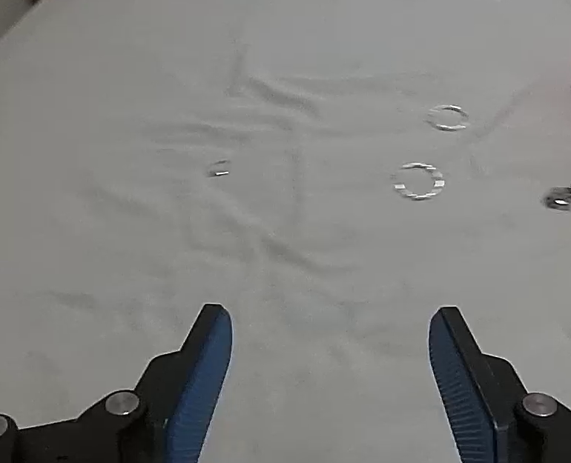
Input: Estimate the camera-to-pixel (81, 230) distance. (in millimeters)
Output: about 387 mm
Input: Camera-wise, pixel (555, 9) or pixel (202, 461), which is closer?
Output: pixel (202, 461)
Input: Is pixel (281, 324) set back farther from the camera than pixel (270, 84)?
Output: no
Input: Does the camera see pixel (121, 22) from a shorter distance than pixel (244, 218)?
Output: no
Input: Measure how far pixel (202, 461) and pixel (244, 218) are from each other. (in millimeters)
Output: about 192 mm
